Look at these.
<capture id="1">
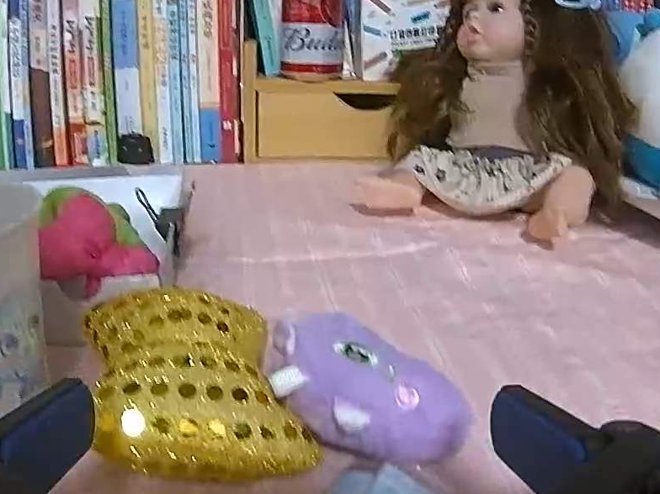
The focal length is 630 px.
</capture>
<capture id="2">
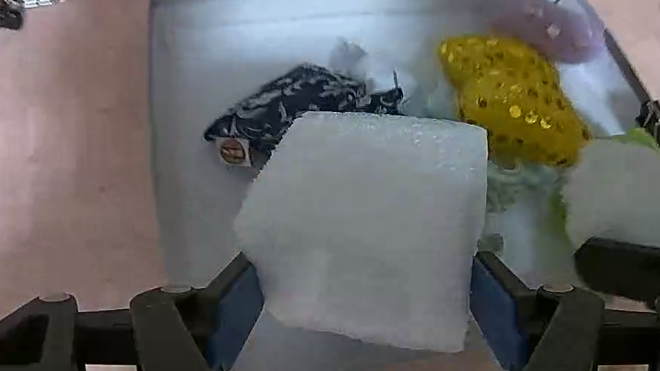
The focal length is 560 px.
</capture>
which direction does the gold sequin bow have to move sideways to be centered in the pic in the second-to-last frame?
right
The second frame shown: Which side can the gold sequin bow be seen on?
right
